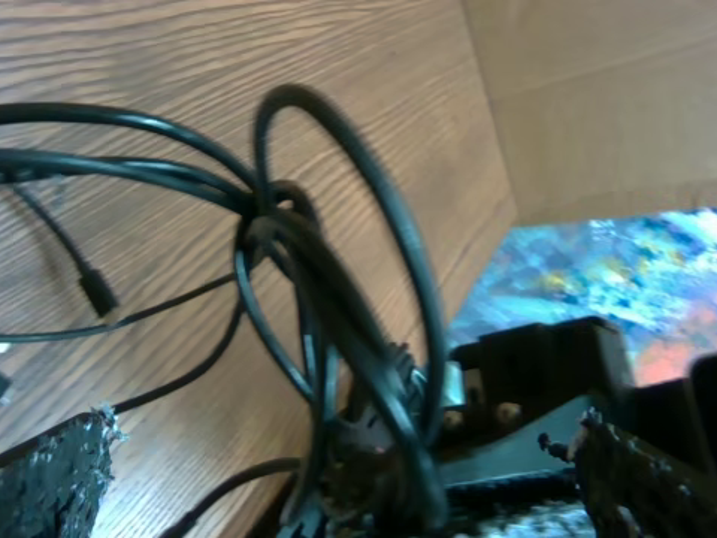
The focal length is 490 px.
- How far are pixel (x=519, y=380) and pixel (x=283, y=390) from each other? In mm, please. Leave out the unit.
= 248
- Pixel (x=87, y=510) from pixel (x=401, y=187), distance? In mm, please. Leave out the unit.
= 468
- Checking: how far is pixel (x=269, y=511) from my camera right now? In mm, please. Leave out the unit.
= 365
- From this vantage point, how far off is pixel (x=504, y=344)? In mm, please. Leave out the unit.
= 177
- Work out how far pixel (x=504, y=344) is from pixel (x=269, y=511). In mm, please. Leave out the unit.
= 272
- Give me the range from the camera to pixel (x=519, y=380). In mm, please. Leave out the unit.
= 170
